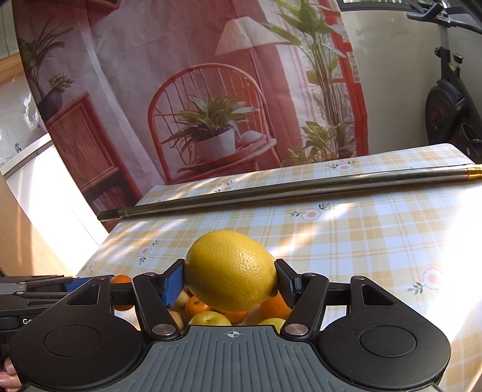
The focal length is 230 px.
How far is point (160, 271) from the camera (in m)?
0.362
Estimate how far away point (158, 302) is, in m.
0.071
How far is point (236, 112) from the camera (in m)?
0.717
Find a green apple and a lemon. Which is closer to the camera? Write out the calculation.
Green apple: pixel (208, 317), depth: about 20.4 cm
Lemon: pixel (230, 271), depth: about 11.2 cm
Compare the depths: 11.2 < 20.4
Closer to the camera: lemon
